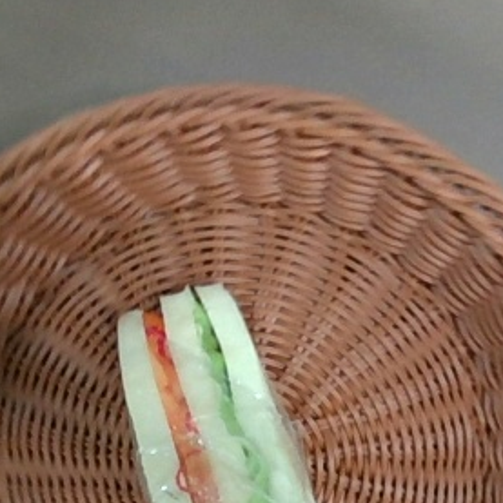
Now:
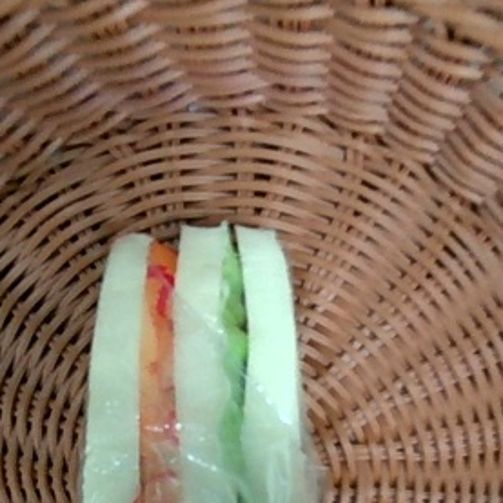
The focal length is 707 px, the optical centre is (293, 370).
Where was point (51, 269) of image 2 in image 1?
[78, 348]
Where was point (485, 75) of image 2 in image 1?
[330, 153]
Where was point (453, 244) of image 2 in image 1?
[350, 263]
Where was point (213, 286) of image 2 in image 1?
[191, 329]
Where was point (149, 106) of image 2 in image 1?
[119, 221]
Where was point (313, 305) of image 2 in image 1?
[262, 329]
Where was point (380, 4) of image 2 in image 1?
[249, 127]
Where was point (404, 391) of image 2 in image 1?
[341, 373]
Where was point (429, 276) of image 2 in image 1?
[339, 289]
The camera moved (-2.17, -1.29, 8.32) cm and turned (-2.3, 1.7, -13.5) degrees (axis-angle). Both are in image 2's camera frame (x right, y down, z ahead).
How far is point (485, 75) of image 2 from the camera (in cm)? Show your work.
In image 1: (330, 153)
Lens distortion: small
Without the rotation = (330, 153) rotated by (2.3, -1.7, 13.5) degrees = (363, 135)
Disparity in x = 363 − 485 = -122 px
Pixels from centre = 363 − 293 = 70 px
Depth = (focal length × move right − pixels from centre × move ahead) ÷ disparity = (707 × (-2.17) − 70 × 8.32) ÷ (-122) = (-1534.19 − 582.4) ÷ (-122) = -2116.59 ÷ (-122) = 17.3 cm
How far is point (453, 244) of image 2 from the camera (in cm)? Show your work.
In image 1: (350, 263)
Lens distortion: small
Without the rotation = (350, 263) rotated by (2.3, -1.7, 13.5) degrees = (356, 248)
Disparity in x = 356 − 453 = -97 px
Pixels from centre = 356 − 293 = 63 px
Depth = (focal length × move right − pixels from centre × move ahead) ÷ disparity = (707 × (-2.17) − 63 × 8.32) ÷ (-97) = (-1534.19 − 524.16) ÷ (-97) = -2058.35 ÷ (-97) = 21.2 cm
